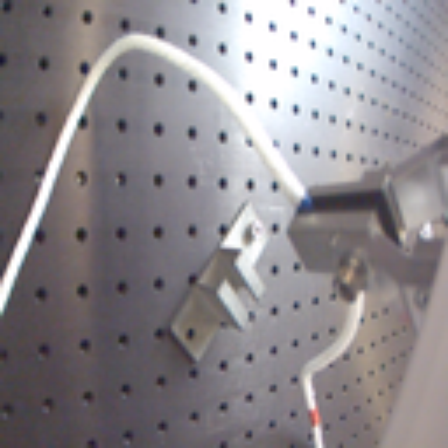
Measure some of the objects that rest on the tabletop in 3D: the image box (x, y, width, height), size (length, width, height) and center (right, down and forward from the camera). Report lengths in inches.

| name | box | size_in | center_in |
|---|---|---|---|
| metal bracket | [172, 203, 98, 157] | [3.5, 1.2, 1.1] | [0.2, 1.1, 9.6] |

